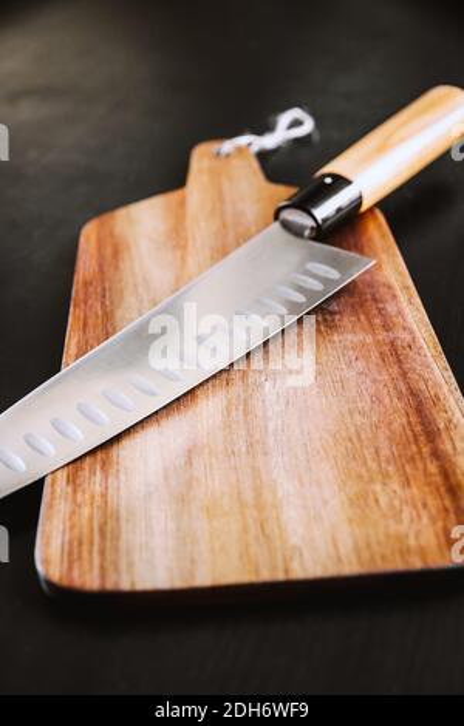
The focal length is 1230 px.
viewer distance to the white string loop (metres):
0.66
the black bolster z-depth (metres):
0.56
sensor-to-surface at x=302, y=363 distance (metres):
0.51
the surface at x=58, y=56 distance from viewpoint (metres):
0.77
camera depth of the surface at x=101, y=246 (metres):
0.58
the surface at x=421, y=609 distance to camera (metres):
0.45
